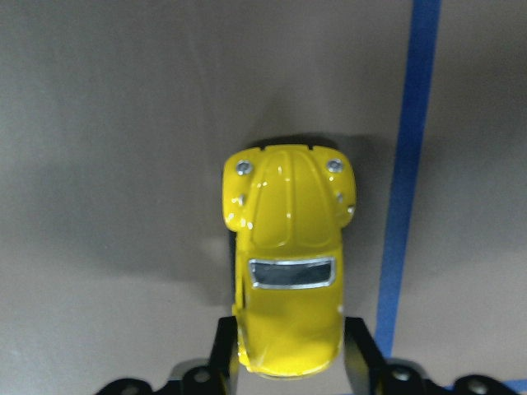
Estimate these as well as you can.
What left/right and up/down correction puts the car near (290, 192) dead ahead of the jaws?
A. left by 0.4 cm, up by 6.2 cm B. left by 0.4 cm, down by 6.2 cm
A
